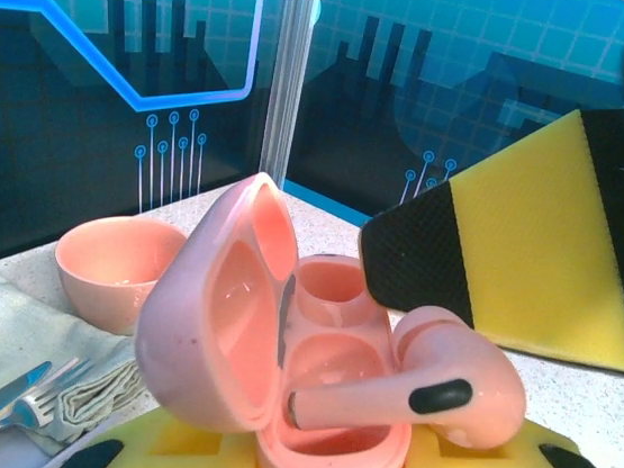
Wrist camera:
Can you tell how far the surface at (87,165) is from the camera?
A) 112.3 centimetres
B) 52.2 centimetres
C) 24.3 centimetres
B) 52.2 centimetres
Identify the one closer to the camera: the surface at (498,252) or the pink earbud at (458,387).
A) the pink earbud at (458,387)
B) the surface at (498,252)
A) the pink earbud at (458,387)
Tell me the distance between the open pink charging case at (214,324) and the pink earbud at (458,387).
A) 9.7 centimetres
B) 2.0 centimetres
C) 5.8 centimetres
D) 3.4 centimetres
D) 3.4 centimetres
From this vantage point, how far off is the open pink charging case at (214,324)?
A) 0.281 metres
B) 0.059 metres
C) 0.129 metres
B) 0.059 metres
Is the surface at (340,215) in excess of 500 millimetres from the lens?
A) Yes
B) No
A) Yes
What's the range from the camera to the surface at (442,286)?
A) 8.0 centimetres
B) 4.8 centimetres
A) 8.0 centimetres
